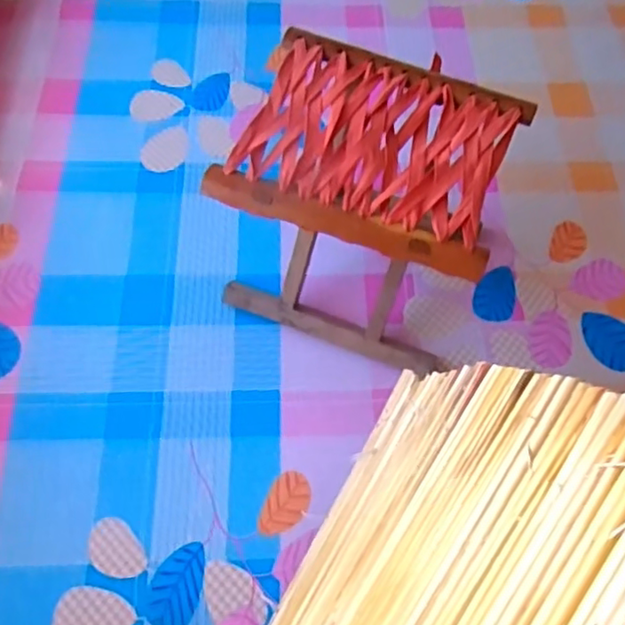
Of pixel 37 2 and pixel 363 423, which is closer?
pixel 363 423

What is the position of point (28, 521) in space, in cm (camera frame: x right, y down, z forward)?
(-31.4, 23.1, 68.8)

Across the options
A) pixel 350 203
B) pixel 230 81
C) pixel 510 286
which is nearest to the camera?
pixel 350 203

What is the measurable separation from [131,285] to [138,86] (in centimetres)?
33.7

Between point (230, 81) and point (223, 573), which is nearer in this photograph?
point (223, 573)

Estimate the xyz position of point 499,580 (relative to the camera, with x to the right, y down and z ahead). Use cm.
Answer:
(8.5, 12.2, 28.2)

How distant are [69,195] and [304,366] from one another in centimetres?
40.7

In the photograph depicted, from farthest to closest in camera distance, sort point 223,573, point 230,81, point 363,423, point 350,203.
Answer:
point 230,81 > point 363,423 > point 223,573 > point 350,203

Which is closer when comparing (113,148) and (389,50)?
(113,148)

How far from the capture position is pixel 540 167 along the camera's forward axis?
91.7cm

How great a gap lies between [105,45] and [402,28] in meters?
0.48

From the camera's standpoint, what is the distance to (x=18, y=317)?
78.6 centimetres

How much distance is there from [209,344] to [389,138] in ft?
1.11

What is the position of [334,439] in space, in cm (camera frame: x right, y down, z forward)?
(2.6, 15.2, 74.5)

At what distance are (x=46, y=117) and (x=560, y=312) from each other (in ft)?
2.54

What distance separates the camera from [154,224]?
85.5cm

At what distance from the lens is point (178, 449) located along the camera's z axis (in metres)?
0.73

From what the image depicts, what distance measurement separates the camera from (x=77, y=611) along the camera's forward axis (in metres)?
0.66

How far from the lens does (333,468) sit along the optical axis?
0.73 metres

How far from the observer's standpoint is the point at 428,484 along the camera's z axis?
0.43 m

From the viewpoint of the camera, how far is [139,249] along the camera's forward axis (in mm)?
840

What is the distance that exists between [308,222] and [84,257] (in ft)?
1.25

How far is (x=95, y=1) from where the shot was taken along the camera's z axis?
101.9 centimetres
